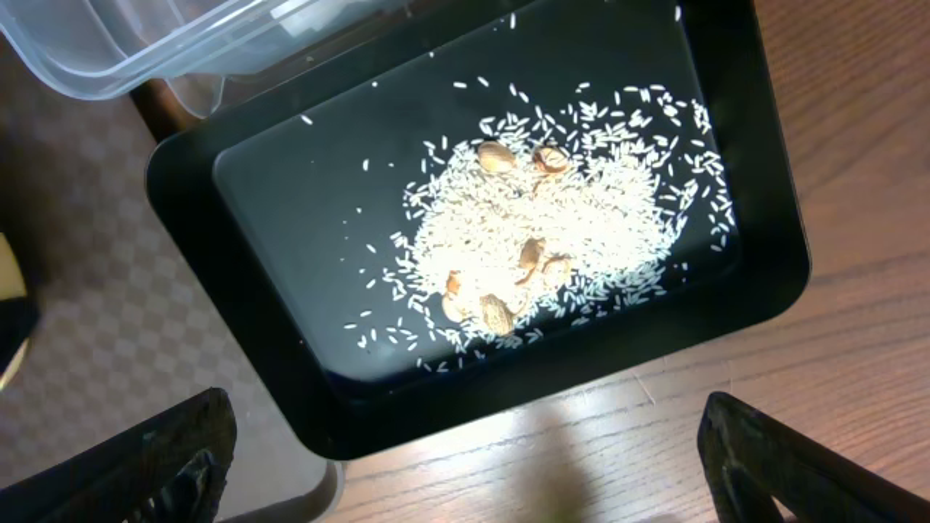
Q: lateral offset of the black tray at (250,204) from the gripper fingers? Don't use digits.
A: Eleven centimetres to the left.
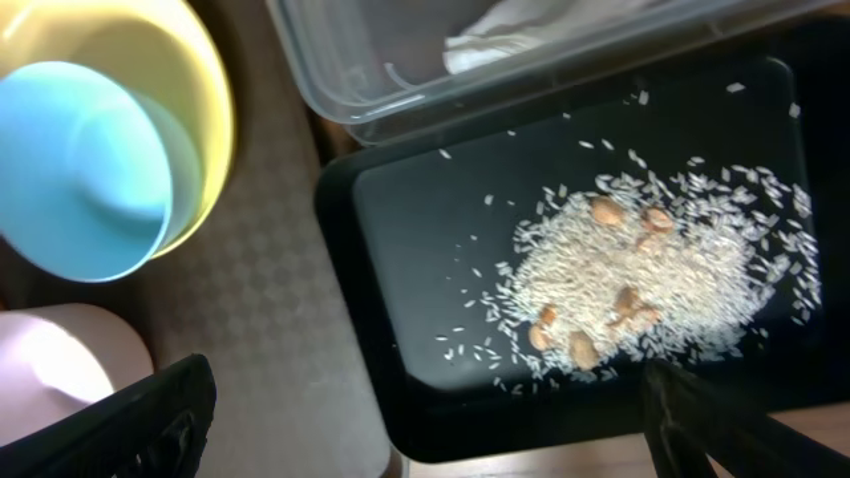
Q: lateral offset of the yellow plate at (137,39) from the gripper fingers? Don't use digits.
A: Seventeen centimetres to the left.
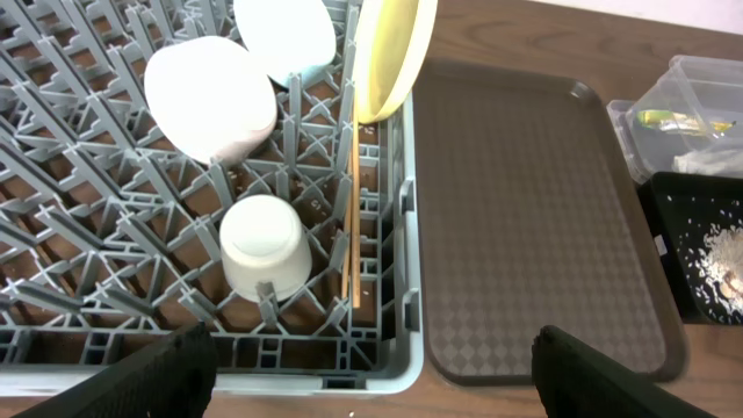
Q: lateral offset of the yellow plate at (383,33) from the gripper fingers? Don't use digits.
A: One centimetre to the right.
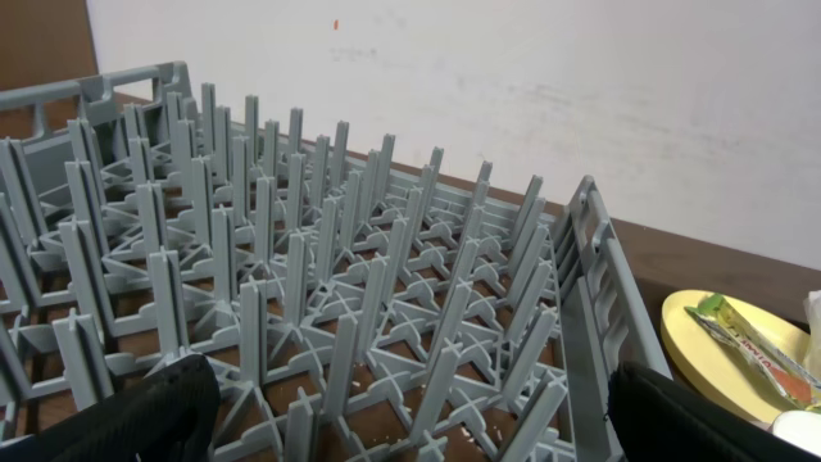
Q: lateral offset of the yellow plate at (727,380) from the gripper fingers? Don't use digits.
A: Twenty-seven centimetres to the right.
